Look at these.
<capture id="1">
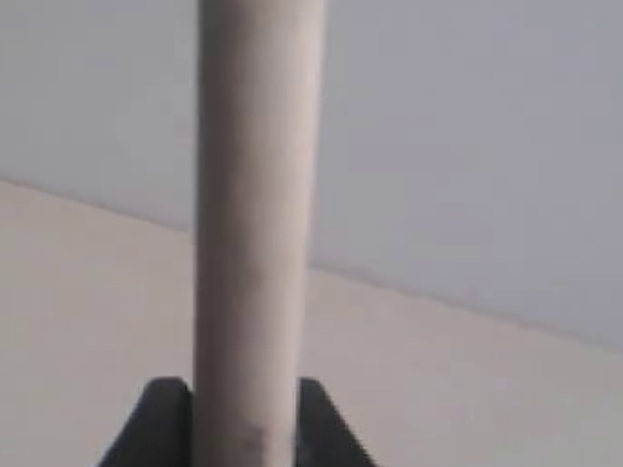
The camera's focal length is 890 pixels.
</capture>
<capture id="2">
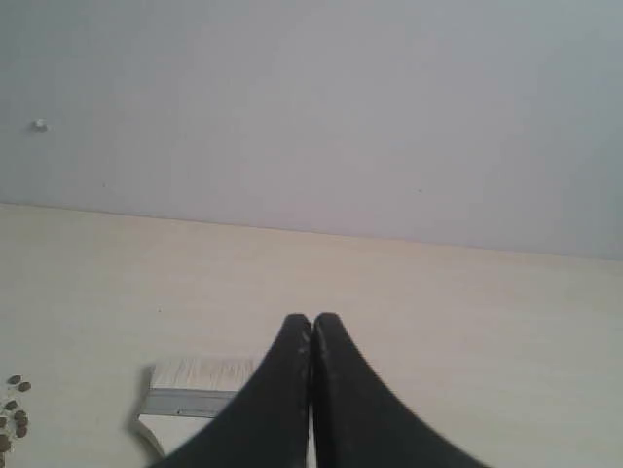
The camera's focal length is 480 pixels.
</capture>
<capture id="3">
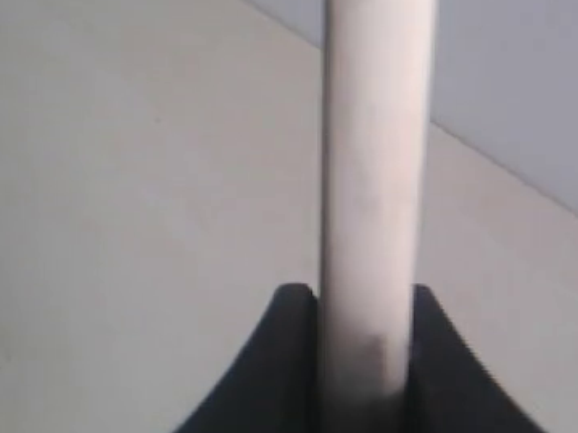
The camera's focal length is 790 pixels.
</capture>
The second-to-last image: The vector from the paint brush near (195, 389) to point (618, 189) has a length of 58.6 cm.
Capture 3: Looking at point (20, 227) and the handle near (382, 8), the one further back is point (20, 227).
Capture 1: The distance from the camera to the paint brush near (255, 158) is 7.7 cm.
